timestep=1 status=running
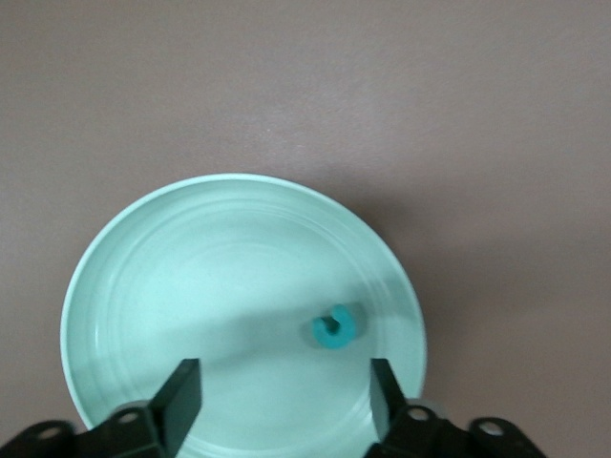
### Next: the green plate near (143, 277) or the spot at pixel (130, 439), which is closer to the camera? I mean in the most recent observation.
The spot at pixel (130, 439)

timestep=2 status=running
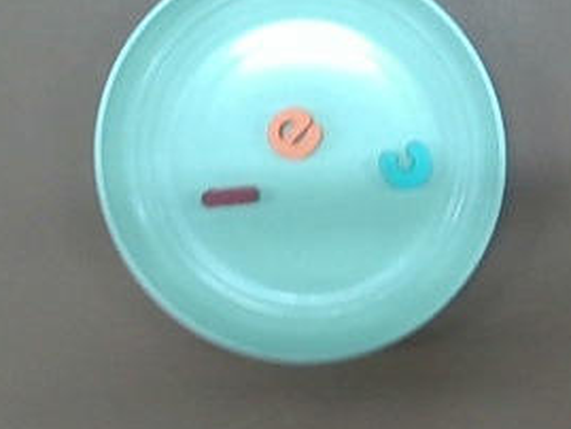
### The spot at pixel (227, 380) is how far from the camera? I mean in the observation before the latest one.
~221 millimeters

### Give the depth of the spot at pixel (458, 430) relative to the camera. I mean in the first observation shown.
~110 millimeters

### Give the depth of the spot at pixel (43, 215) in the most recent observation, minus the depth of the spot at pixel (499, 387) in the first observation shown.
220 millimeters

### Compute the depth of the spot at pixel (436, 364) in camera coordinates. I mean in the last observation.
~431 millimeters

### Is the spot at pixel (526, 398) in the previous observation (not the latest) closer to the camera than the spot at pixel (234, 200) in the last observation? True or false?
True

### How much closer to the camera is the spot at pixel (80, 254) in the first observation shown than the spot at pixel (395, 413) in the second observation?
220 millimeters

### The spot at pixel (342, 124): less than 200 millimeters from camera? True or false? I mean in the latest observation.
False

